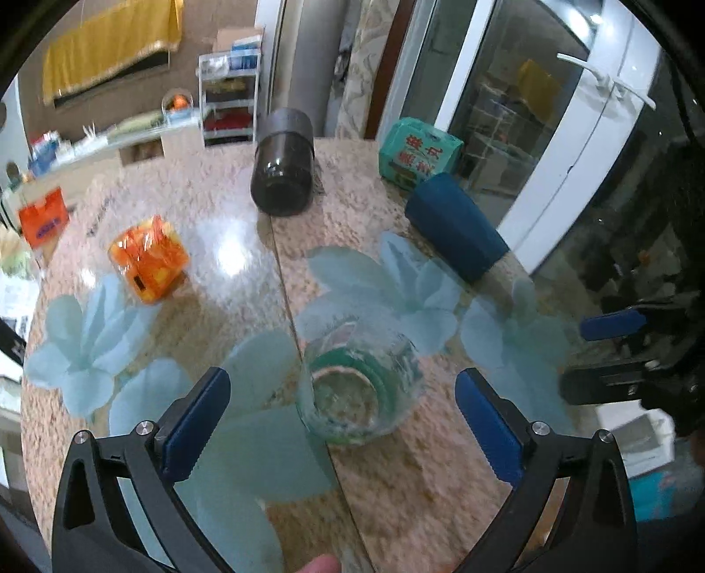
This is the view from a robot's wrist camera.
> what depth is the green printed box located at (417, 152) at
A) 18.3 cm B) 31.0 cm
B
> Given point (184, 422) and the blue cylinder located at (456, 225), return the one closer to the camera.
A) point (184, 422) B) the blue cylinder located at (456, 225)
A
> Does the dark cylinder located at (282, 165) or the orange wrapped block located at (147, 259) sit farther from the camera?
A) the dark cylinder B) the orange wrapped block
A
